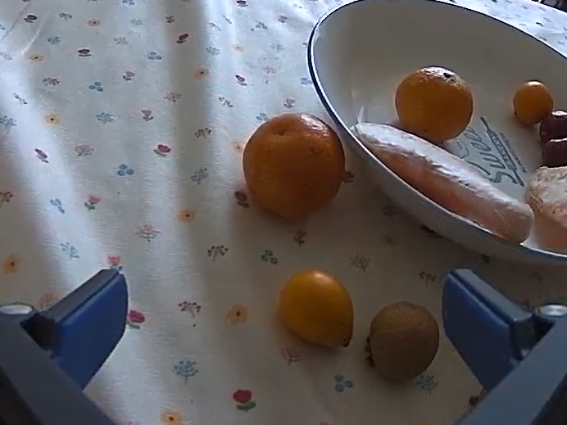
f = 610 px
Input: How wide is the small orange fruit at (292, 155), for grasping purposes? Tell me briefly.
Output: That'd be about 4.2 centimeters.
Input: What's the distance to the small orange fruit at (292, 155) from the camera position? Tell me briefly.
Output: The depth is 23.6 centimeters.
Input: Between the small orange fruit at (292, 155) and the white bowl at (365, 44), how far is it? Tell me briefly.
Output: It's about 12.0 centimeters.
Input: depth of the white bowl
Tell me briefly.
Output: Roughly 33.3 centimeters.
